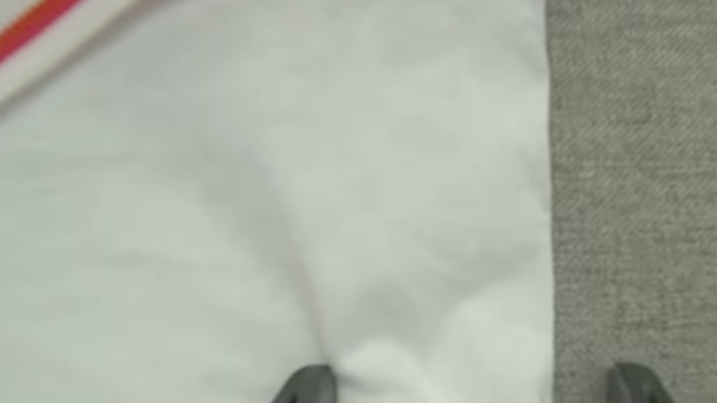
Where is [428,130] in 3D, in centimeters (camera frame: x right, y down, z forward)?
(1.0, -1.0, 10.2)

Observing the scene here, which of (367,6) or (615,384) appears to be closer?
(615,384)

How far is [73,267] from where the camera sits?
0.344 ft

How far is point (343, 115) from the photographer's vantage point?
104 millimetres

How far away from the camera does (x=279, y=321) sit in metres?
0.099

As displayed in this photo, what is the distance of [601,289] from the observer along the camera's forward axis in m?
0.096

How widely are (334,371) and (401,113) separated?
0.126 feet

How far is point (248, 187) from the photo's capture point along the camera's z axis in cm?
10.4

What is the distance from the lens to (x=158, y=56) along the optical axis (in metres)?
0.110

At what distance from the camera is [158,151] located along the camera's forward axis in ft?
0.357

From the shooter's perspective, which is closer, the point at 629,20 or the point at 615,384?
the point at 615,384

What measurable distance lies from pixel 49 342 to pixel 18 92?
0.123ft

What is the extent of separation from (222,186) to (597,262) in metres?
0.056

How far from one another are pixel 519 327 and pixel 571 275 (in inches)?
0.45

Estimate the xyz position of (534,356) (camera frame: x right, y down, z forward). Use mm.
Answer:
(24, 21, 92)

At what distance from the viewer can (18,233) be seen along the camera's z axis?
0.107 m

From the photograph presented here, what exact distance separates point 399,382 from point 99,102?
2.39 inches

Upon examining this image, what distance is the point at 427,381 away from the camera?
9.3 centimetres

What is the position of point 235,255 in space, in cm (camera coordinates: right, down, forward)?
(-1.8, 0.8, 10.3)

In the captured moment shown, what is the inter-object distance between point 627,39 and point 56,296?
0.095 m
